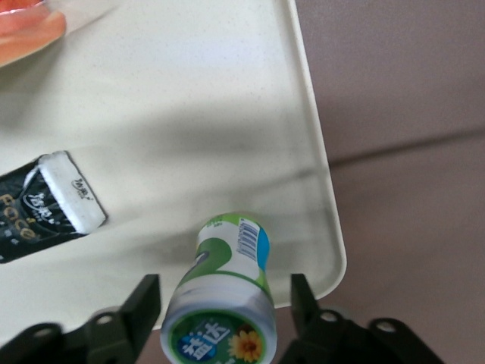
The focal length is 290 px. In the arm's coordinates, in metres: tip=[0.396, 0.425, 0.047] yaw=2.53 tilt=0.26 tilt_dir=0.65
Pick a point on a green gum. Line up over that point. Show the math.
Green gum: at (223, 296)
Going straight down, the gripper lands at: (227, 282)
Error right in the picture ~ 0.002 m
Error up in the picture ~ 0.015 m (measured parallel to the ground, though from here the point appears below the landing spot)
Picture right, in the arm's axes = (cos(yaw), sin(yaw)) = (cos(2.53), sin(2.53)) = (-0.819, 0.574)
Picture up, in the arm's axes = (-sin(yaw), cos(yaw)) = (-0.574, -0.819)
Move = error right * picture right + error up * picture up = 0.002 * (-0.819, 0.574) + 0.015 * (-0.574, -0.819) = (-0.010, -0.011) m
New position = tip + move = (0.396, 0.425) + (-0.010, -0.011) = (0.386, 0.414) m
Distance to move = sqrt((-0.010)**2 + (-0.011)**2) = 0.015 m
Already lined up (within 0.02 m)? 0.015 < 0.02, so yes
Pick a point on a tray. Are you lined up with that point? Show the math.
Tray: at (189, 98)
Going straight down, the gripper lands at: (227, 282)
Error right in the picture ~ -0.026 m
Error up in the picture ~ 0.089 m
Picture right, in the arm's axes = (cos(yaw), sin(yaw)) = (cos(2.53), sin(2.53)) = (-0.819, 0.574)
Picture up, in the arm's axes = (-sin(yaw), cos(yaw)) = (-0.574, -0.819)
Move = error right * picture right + error up * picture up = -0.026 * (-0.819, 0.574) + 0.089 * (-0.574, -0.819) = (-0.030, -0.088) m
New position = tip + move = (0.396, 0.425) + (-0.030, -0.088) = (0.366, 0.337) m
Distance to move = sqrt((-0.030)**2 + (-0.088)**2) = 0.093 m
Lined up (within 0.02 m)? 0.093 >= 0.02, so no
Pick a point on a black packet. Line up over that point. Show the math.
Black packet: at (45, 204)
Going straight down, the gripper lands at: (227, 282)
Error right in the picture ~ -0.114 m
Error up in the picture ~ 0.031 m
Picture right, in the arm's axes = (cos(yaw), sin(yaw)) = (cos(2.53), sin(2.53)) = (-0.819, 0.574)
Picture up, in the arm's axes = (-sin(yaw), cos(yaw)) = (-0.574, -0.819)
Move = error right * picture right + error up * picture up = -0.114 * (-0.819, 0.574) + 0.031 * (-0.574, -0.819) = (0.076, -0.091) m
New position = tip + move = (0.396, 0.425) + (0.076, -0.091) = (0.472, 0.334) m
Distance to move = sqrt(0.076**2 + (-0.091)**2) = 0.119 m
Already lined up (within 0.02 m)? 0.119 >= 0.02, so no
